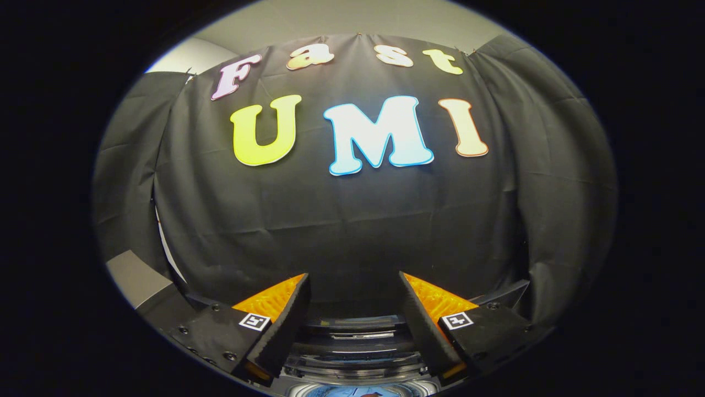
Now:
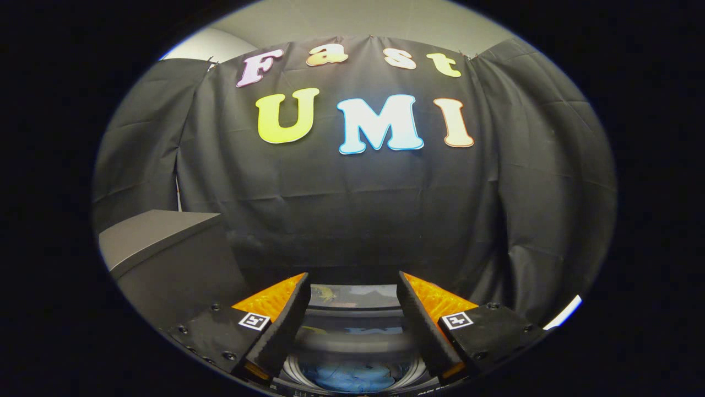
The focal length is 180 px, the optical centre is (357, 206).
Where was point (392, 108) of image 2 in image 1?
[392, 113]
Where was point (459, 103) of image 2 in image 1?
[467, 104]
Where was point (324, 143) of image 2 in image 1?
[311, 163]
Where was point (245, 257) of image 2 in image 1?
[237, 293]
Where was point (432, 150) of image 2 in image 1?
[443, 163]
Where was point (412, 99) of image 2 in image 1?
[414, 101]
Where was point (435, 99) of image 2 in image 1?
[440, 100]
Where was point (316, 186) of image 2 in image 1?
[306, 215]
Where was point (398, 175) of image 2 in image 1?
[404, 197]
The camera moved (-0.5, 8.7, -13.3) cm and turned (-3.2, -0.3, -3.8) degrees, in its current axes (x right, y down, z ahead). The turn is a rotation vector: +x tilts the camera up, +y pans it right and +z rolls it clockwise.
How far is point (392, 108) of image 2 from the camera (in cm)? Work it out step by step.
Same point in image 1: (392, 113)
Lens distortion: too large to triangulate
Depth ~ 65.7 cm
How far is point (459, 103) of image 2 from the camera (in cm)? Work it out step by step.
Same point in image 1: (467, 104)
Lens distortion: too large to triangulate
Depth ~ 64.1 cm
